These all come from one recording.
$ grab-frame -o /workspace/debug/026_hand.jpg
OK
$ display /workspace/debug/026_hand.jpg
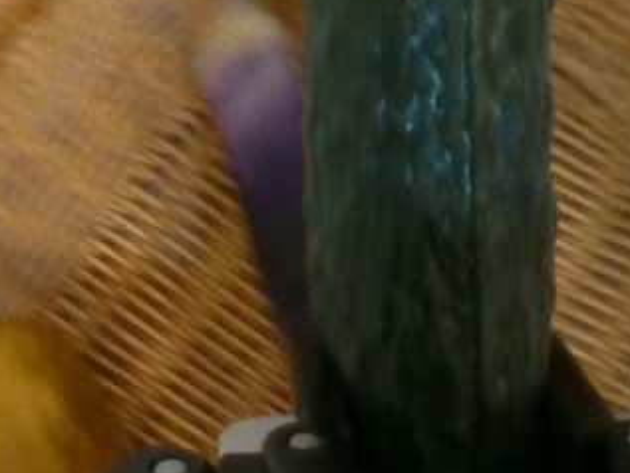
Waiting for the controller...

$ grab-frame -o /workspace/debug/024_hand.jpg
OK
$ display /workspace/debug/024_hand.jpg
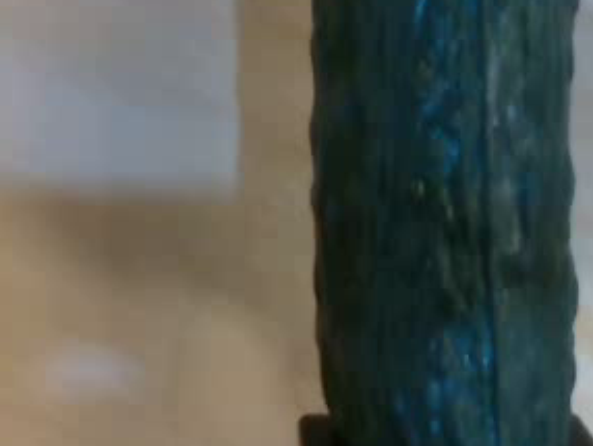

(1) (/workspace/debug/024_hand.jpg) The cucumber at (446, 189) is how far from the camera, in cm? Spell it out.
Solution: Fifteen centimetres.
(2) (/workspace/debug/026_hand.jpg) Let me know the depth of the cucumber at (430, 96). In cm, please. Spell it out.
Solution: Fifteen centimetres.
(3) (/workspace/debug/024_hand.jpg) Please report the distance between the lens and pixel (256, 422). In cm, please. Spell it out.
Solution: Twenty-five centimetres.
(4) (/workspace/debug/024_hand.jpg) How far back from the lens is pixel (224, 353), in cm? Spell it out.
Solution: Twenty-five centimetres.
